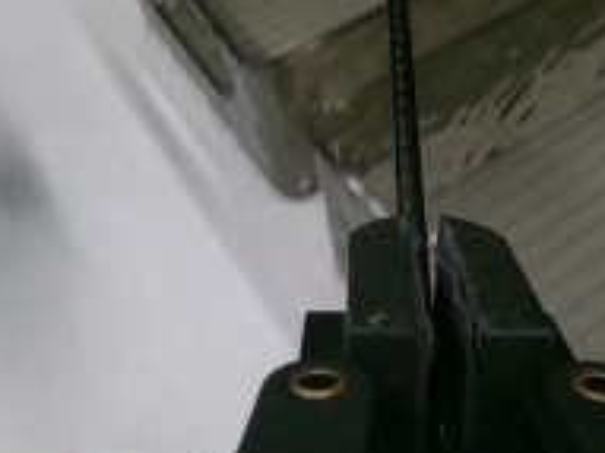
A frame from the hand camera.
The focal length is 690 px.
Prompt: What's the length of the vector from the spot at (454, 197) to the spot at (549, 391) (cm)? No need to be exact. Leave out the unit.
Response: 21

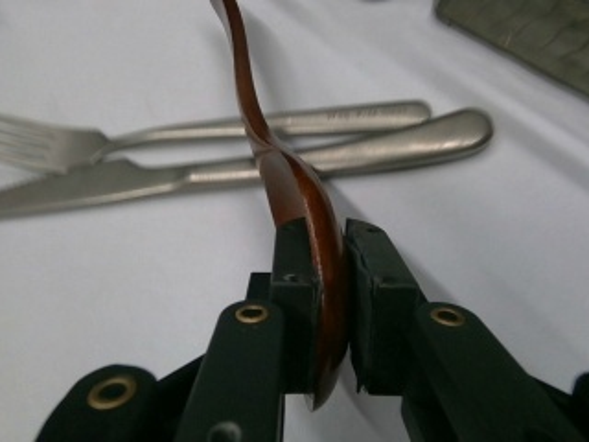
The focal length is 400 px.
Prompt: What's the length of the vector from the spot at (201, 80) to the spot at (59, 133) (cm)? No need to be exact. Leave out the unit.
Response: 7

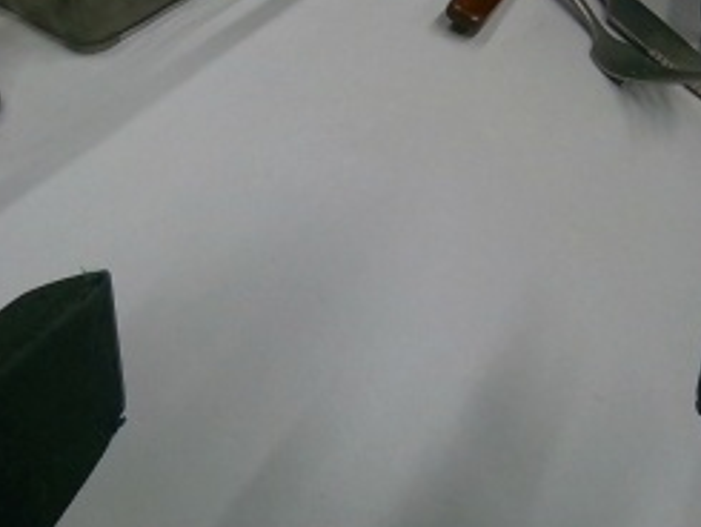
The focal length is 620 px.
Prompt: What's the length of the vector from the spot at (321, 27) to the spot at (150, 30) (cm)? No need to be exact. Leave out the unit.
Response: 6

